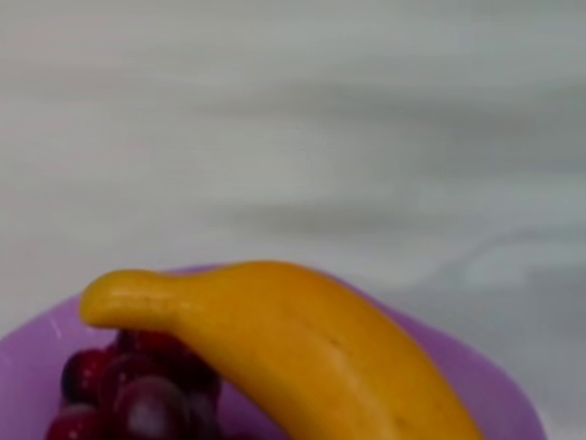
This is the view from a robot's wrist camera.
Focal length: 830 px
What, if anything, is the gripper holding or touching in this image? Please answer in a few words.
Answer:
Nothing visible; gripper out of view
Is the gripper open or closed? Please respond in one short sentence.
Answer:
This cannot be determined, as no part of the gripper is visible.
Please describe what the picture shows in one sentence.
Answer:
The picture shows a yellow-orange banana and dark red grapes on a purple plate, which rests on a pale, blurred grey-white surface.
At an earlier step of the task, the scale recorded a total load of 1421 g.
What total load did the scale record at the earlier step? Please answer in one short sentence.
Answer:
The scale recorded a total load of 1421 g.
From the camera, how far is the grapes at (135, 420) in cm? Roughly is fine. Don't use digits.
Answer:
Twenty centimetres.
